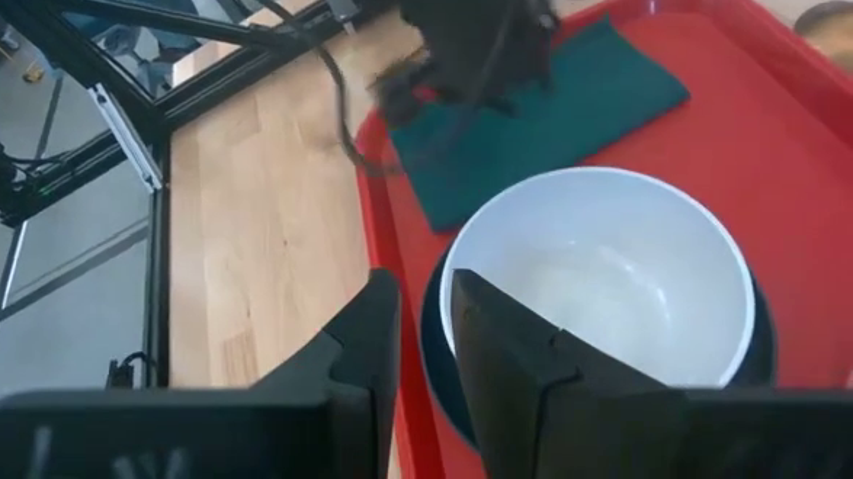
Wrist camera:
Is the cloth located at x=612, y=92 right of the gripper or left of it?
Right.
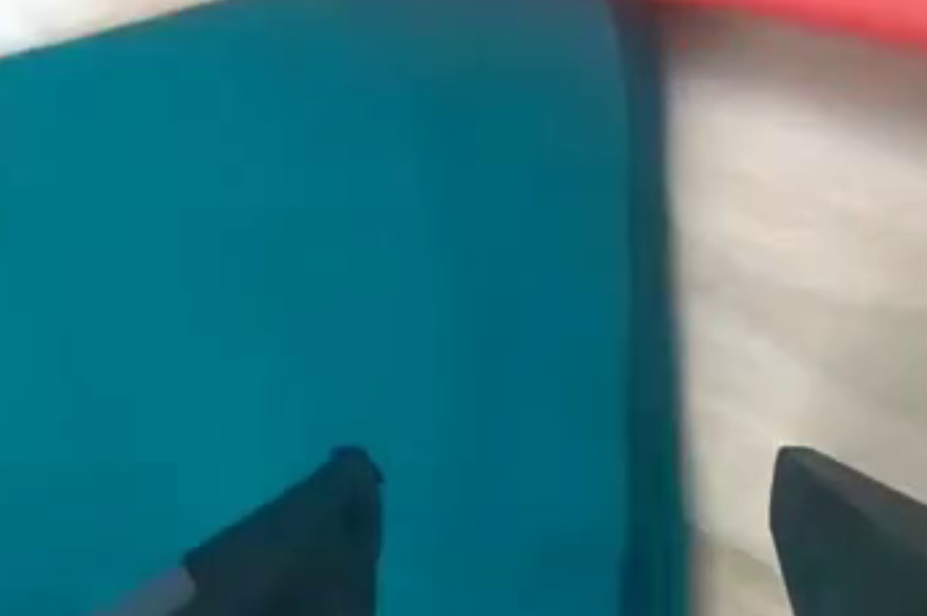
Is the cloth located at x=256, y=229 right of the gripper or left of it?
Left.
